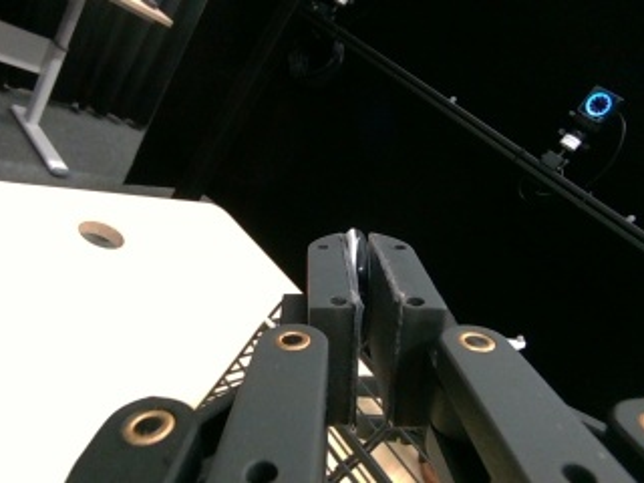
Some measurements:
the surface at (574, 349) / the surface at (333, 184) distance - 89.3 centimetres.
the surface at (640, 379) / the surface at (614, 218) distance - 40.8 centimetres.
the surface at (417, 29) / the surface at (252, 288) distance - 117.1 centimetres.
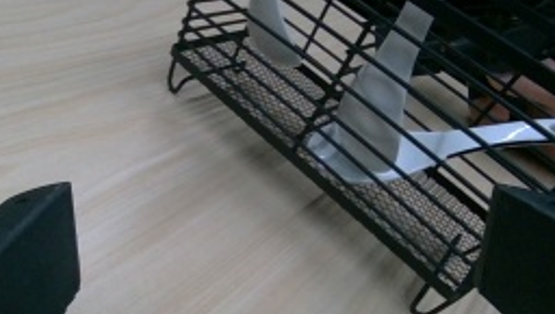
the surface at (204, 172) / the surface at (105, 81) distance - 8.8 centimetres.
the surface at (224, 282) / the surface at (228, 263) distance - 1.1 centimetres.
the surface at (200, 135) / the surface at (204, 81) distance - 3.3 centimetres.
